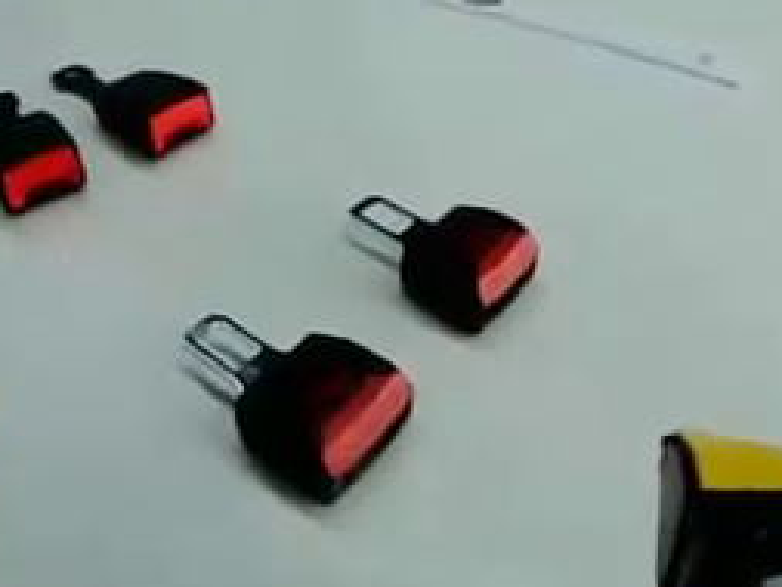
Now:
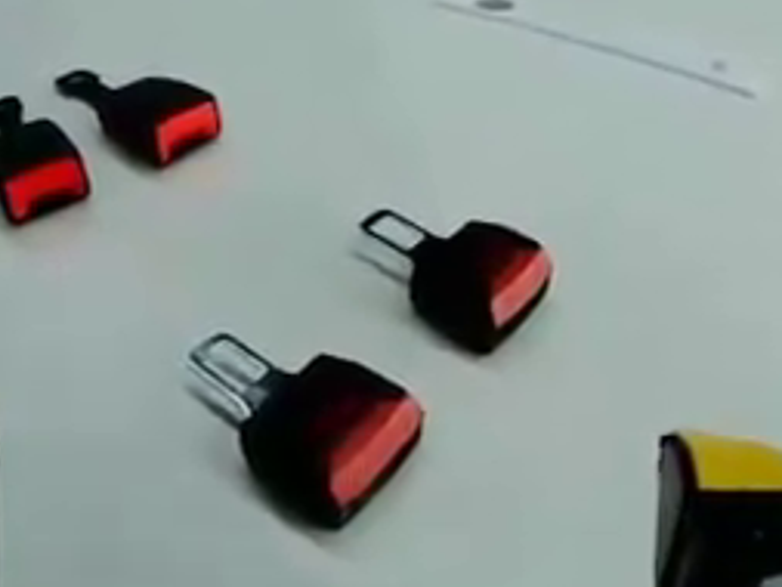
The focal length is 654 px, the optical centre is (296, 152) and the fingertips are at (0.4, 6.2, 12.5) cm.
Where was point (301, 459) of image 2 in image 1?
[295, 434]
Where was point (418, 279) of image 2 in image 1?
[408, 262]
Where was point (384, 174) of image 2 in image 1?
[375, 165]
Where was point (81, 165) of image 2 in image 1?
[77, 156]
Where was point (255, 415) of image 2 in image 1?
[248, 392]
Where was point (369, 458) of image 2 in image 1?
[360, 432]
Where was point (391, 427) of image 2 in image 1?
[381, 402]
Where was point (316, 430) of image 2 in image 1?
[309, 406]
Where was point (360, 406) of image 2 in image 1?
[351, 381]
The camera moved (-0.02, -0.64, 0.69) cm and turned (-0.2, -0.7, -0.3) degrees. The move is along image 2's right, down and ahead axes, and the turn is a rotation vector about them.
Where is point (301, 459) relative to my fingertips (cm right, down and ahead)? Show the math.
Same point in image 1: (295, 434)
Lens distortion: too large to triangulate
Depth by eye ≈ 18.8 cm
Right of the camera ≈ 0.2 cm
Down from the camera ≈ 9.6 cm
From the fingertips = (right, down, depth) − fingertips = (0.2, 9.6, 18.8) − (0.4, 6.2, 12.5) = (-0.2, 3.4, 6.3) cm
Would closing now pinch that exact spot? no
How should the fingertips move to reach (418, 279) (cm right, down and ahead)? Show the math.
Same point in image 1: (408, 262)
Lens distortion: small
Corrected for the turn = (408, 262) rotated by (0.2, 0.7, 0.3) degrees = (416, 260)
Shift in y = 260 − 279 = -19 px
Pixels from centre = 260 − 152 = 108 px
Depth = (focal length × move down − pixels from centre × move ahead) ÷ shift = (654 × (-0.64) − 108 × 0.69) ÷ (-19) = (-418.56 − 74.52) ÷ (-19) = -493.08 ÷ (-19) = 26.0 cm
Right of the camera ≈ 5.0 cm
Down from the camera ≈ 5.2 cm
From the fingertips = (right, down, depth) − fingertips = (5.0, 5.2, 26.0) − (0.4, 6.2, 12.5) = (4.6, -1.0, 13.5) cm
Would closing now pinch that exact spot? no
